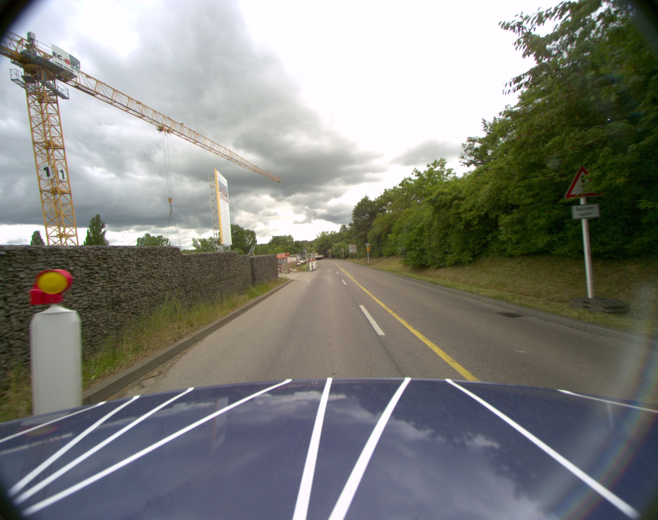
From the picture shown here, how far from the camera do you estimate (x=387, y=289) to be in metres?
11.4

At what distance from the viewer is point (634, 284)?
534cm

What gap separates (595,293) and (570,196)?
2.64 meters

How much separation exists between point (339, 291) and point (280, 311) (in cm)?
443

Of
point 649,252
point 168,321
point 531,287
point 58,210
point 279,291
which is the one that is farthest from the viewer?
point 58,210

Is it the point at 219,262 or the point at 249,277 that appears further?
the point at 249,277

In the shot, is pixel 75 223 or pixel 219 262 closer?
pixel 219 262

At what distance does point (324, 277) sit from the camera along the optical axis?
796 inches

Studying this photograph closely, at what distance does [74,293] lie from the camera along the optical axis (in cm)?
349

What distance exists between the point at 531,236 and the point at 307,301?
24.1 feet

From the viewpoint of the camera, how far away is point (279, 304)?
29.7 ft

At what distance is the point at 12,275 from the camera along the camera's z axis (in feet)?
9.24

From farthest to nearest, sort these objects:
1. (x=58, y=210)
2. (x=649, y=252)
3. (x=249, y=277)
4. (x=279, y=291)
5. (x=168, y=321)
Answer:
(x=58, y=210) → (x=279, y=291) → (x=249, y=277) → (x=649, y=252) → (x=168, y=321)

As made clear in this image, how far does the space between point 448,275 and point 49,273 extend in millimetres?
14052

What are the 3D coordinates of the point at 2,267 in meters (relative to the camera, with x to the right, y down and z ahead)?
(-3.88, 0.06, 2.73)

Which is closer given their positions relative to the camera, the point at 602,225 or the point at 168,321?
the point at 168,321

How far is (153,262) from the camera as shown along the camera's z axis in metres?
5.09

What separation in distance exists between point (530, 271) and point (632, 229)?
2638 mm

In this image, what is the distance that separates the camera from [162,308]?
522cm

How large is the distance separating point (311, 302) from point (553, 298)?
752cm

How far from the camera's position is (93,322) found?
12.2ft

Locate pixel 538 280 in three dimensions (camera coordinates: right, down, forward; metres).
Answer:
(6.78, 0.58, 7.51)

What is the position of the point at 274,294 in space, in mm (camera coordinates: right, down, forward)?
(-2749, 1572, 11275)
